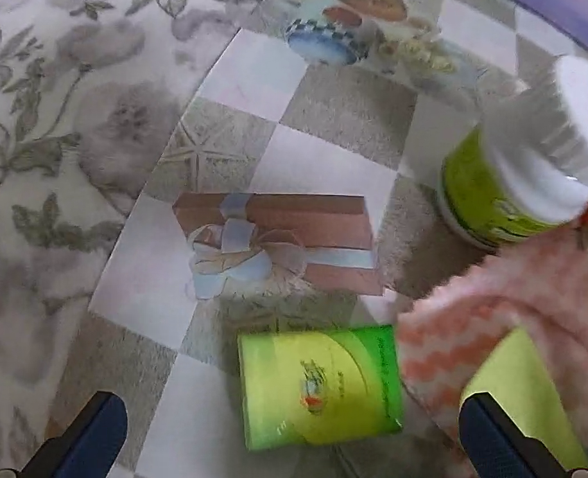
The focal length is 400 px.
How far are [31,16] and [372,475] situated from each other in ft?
1.250

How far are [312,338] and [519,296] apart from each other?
0.105 m

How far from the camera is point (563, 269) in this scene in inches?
7.75

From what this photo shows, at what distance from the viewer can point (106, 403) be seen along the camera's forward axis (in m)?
0.090

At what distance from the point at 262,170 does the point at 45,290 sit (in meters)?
0.125

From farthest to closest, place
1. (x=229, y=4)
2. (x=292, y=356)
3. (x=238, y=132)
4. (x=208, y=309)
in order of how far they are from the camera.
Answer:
(x=229, y=4)
(x=238, y=132)
(x=208, y=309)
(x=292, y=356)

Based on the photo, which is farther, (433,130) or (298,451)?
(433,130)

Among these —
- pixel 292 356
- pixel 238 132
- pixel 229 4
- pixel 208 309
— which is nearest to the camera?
pixel 292 356

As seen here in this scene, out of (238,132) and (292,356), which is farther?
(238,132)

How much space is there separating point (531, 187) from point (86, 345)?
0.202 meters

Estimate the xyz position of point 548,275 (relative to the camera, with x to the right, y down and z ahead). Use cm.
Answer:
(14.8, 1.7, 19.4)

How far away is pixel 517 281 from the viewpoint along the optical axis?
166mm

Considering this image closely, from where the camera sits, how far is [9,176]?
0.595 ft

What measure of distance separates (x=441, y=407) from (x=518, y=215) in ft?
0.292

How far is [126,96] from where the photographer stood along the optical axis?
7.94 inches

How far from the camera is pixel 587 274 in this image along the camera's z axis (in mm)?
198

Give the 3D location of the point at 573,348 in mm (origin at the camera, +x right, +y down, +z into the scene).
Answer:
(156, 56, 172)

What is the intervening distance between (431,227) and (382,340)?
0.072 meters

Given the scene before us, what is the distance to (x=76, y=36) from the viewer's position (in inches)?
8.45

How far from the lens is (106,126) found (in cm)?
19.5

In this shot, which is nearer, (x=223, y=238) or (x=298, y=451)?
(x=298, y=451)

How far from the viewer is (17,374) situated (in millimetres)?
152

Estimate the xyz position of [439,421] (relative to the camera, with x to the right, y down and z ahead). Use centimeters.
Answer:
(6.7, 8.1, 15.6)
